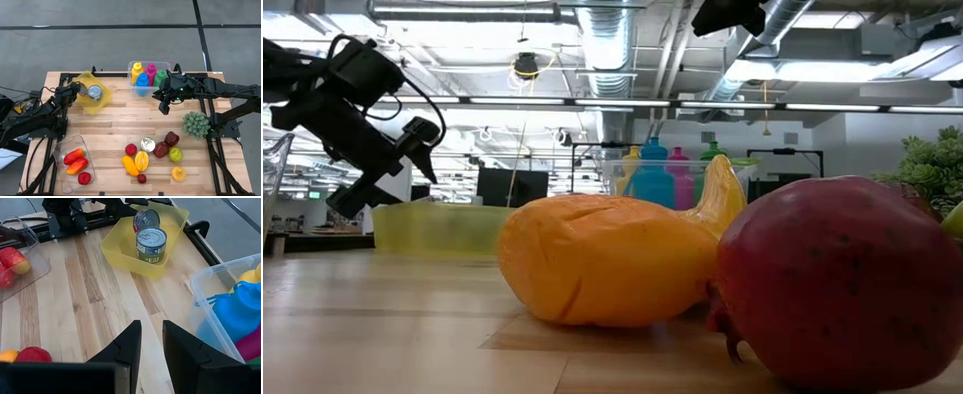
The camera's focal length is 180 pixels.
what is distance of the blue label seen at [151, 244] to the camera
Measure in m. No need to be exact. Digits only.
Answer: 0.48
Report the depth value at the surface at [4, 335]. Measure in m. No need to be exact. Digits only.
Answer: 0.43
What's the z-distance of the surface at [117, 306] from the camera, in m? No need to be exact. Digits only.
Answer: 0.46
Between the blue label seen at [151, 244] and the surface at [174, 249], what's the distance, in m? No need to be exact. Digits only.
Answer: 0.11
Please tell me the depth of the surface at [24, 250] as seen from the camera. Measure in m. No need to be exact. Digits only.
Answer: 0.58
